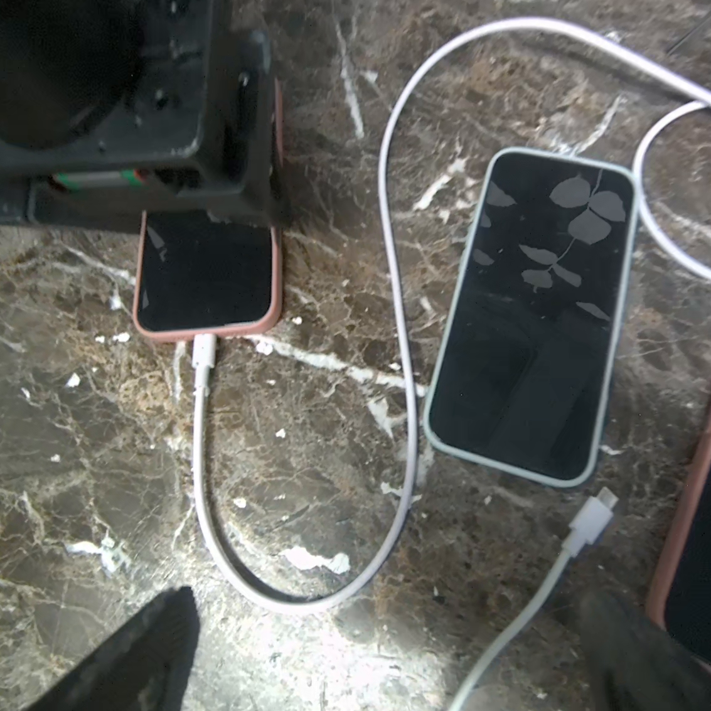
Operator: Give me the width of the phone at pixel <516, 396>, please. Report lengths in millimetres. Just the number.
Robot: 73
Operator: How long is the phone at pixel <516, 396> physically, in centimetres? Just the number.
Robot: 14.6
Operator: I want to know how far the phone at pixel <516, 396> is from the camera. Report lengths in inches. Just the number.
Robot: 7.2
